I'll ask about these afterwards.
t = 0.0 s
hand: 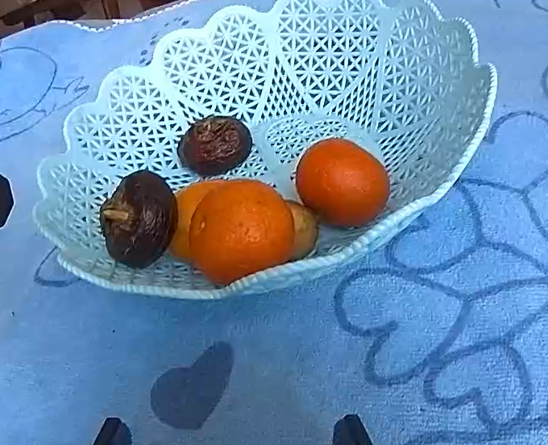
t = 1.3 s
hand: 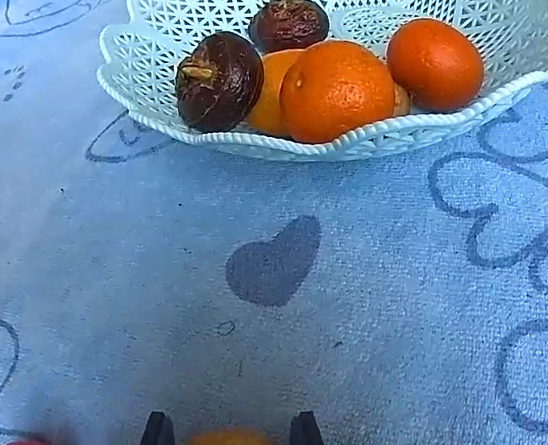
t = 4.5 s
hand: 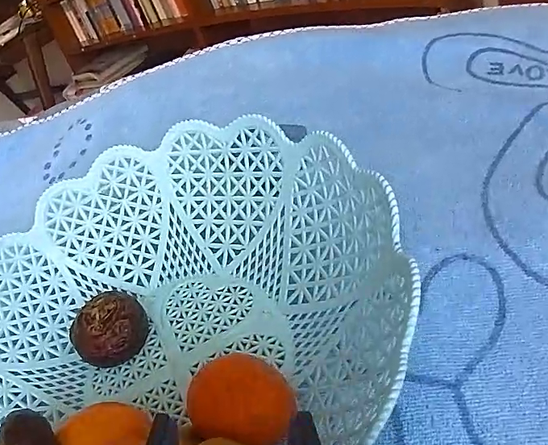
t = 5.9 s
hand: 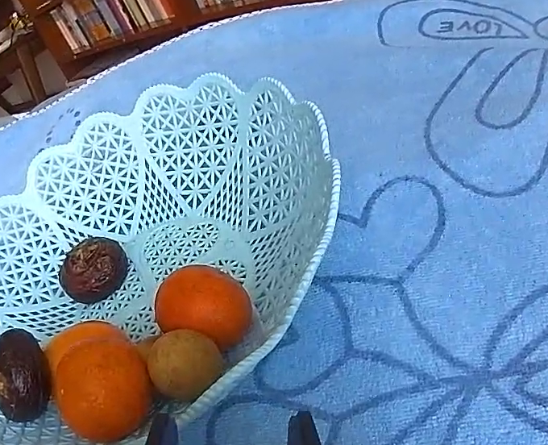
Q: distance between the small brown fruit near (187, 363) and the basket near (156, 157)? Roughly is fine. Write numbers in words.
one hundred fifty-seven millimetres
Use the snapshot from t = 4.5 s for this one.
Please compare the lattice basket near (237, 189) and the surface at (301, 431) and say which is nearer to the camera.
the surface at (301, 431)
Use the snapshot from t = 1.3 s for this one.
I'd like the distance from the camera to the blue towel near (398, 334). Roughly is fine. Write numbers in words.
one hundred forty millimetres
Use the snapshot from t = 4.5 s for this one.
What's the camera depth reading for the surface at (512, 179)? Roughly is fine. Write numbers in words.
two hundred forty-three millimetres
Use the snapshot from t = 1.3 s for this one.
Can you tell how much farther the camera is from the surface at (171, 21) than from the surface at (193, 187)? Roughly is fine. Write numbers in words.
forty millimetres
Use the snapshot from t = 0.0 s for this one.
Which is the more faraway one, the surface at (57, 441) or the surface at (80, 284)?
the surface at (80, 284)
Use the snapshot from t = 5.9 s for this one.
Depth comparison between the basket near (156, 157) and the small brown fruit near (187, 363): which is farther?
the basket
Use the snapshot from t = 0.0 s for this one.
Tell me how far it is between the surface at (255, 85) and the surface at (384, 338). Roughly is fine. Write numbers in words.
one hundred eighty-seven millimetres
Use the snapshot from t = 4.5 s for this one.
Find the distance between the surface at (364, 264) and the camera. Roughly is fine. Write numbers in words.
one hundred eighty-seven millimetres
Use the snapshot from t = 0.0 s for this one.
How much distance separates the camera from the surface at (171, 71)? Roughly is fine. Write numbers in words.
two hundred ninety-six millimetres
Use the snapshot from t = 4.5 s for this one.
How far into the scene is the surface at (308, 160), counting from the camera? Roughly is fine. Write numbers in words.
two hundred eighteen millimetres
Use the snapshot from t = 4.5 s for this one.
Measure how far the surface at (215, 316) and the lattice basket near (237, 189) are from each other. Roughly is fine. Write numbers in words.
sixty-four millimetres
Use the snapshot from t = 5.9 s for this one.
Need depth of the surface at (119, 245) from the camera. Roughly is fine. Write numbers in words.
two hundred fifty-nine millimetres
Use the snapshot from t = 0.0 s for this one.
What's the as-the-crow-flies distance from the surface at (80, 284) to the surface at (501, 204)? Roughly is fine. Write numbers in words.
two hundred five millimetres
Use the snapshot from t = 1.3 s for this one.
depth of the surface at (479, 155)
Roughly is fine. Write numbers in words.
one hundred seventy-six millimetres
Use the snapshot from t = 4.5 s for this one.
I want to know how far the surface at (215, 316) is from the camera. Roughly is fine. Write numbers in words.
two hundred twenty-nine millimetres
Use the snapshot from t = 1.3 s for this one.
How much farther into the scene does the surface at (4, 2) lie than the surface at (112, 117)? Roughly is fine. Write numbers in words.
one hundred thirty-four millimetres
